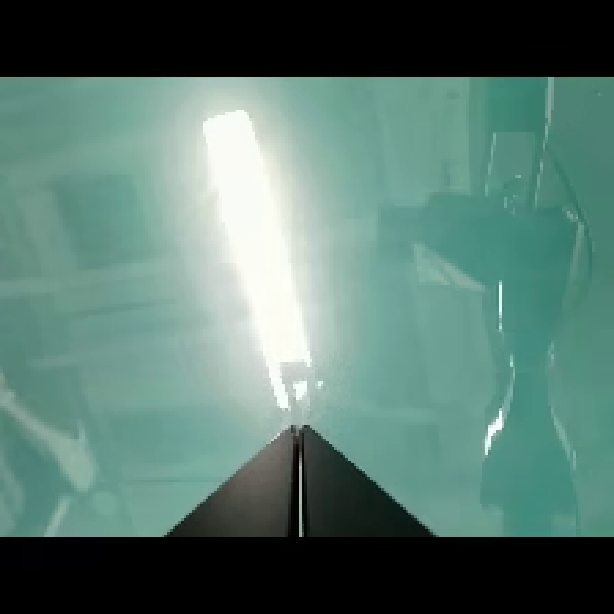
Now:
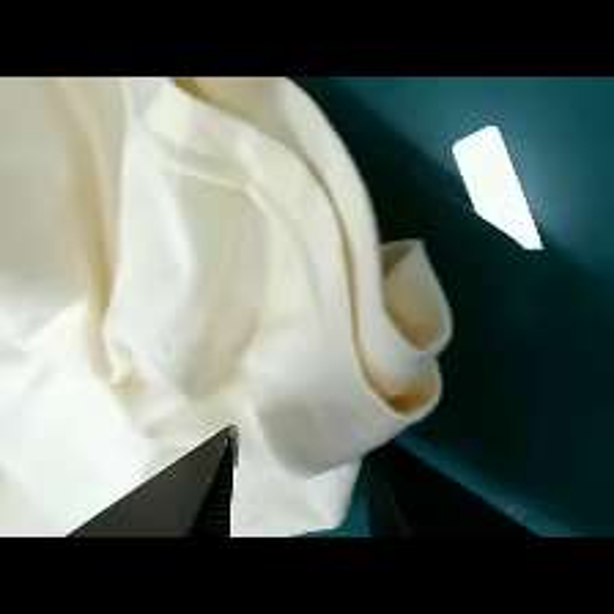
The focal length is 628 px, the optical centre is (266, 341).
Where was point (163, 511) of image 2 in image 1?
on the gripper
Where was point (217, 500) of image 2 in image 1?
on the gripper
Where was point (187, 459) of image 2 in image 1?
on the gripper
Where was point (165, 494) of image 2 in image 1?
on the gripper
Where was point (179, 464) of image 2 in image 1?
on the gripper
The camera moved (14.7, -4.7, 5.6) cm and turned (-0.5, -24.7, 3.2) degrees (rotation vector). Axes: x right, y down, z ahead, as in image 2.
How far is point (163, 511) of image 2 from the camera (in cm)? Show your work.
In image 1: it moves with the camera, so can't triangulate
Estimated depth ≈ 11.8 cm
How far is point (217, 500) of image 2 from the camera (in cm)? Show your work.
In image 1: it moves with the camera, so can't triangulate
Estimated depth ≈ 14.3 cm
